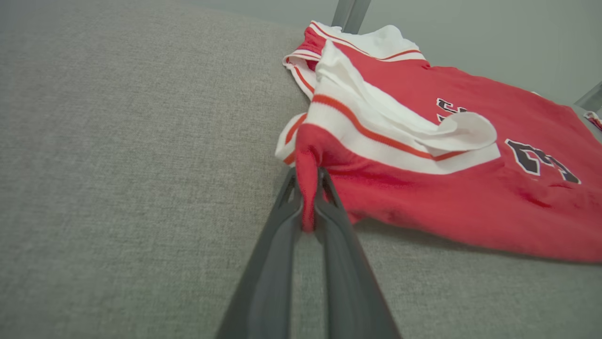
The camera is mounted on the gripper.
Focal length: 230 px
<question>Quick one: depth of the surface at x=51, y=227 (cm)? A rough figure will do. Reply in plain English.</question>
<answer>Relative to the camera, the surface at x=51, y=227 sits at a depth of 10 centimetres.</answer>
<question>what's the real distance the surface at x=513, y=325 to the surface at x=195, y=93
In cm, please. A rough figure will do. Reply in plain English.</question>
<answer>Going straight from the surface at x=513, y=325 to the surface at x=195, y=93 covers 25 centimetres.</answer>
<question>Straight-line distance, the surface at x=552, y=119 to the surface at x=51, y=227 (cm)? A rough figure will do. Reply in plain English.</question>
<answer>A string stretched from the surface at x=552, y=119 to the surface at x=51, y=227 would measure 50 centimetres.</answer>
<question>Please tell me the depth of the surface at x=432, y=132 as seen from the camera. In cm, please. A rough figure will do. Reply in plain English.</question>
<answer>From the lens, the surface at x=432, y=132 is about 15 centimetres away.</answer>
